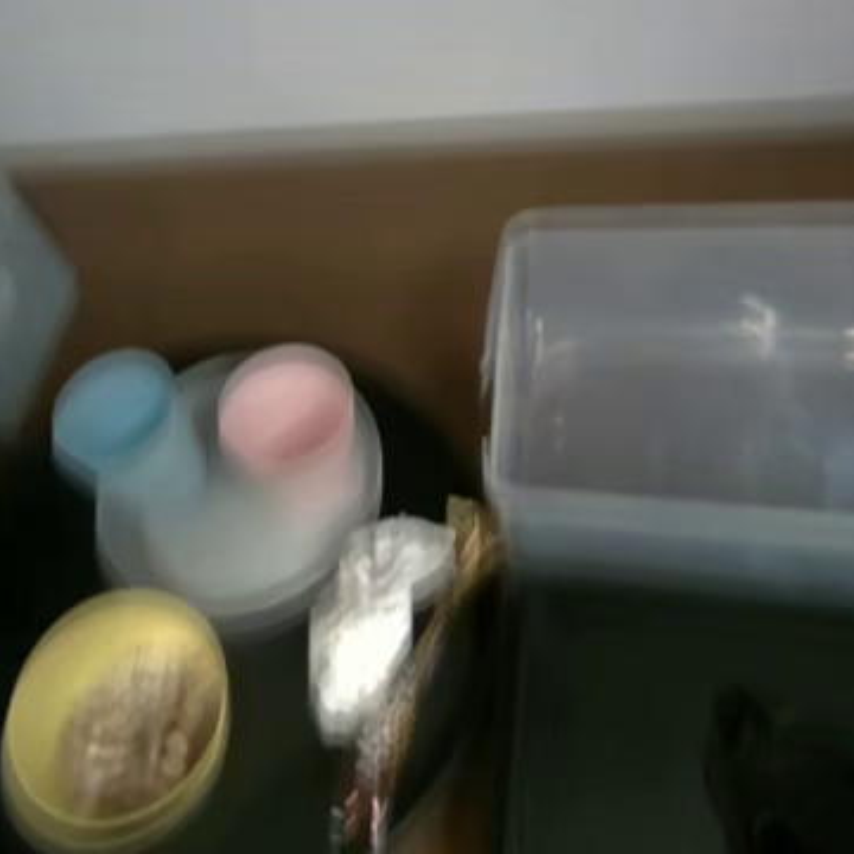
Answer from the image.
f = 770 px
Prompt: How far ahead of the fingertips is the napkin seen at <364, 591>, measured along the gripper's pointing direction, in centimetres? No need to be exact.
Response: 26

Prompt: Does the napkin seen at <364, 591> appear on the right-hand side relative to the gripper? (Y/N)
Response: Y

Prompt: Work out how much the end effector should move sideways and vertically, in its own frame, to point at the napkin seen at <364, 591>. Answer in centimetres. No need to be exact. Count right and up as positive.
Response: 1, -18

